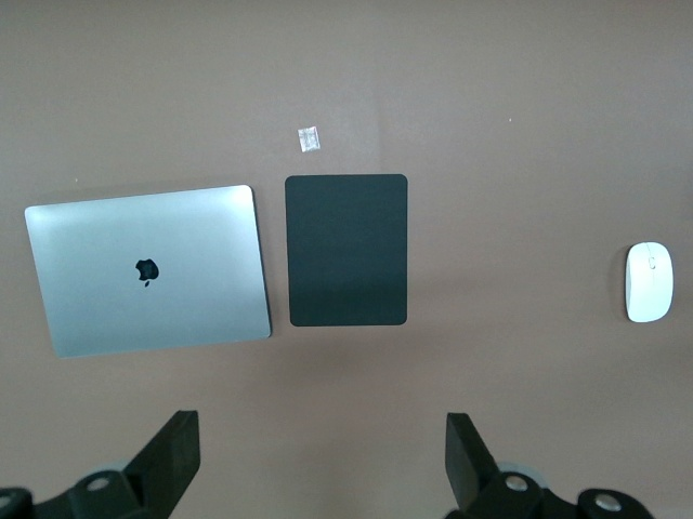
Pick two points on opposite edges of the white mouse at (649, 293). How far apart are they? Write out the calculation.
True size ~ 11.0 cm
Edges: (649, 242), (649, 321)
Size in pixels = 321 - 242 = 79 px
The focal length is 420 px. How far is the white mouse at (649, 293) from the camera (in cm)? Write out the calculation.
Depth = focal length * true size / size in pixels = 420 * 11.0 / 79 = 58.5 cm
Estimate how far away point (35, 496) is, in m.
0.623
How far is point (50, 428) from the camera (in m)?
0.606
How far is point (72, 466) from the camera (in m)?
0.616
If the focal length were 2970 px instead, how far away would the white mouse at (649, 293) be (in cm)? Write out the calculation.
Depth = focal length * true size / size in pixels = 2970 * 11.0 / 79 = 413.5 cm
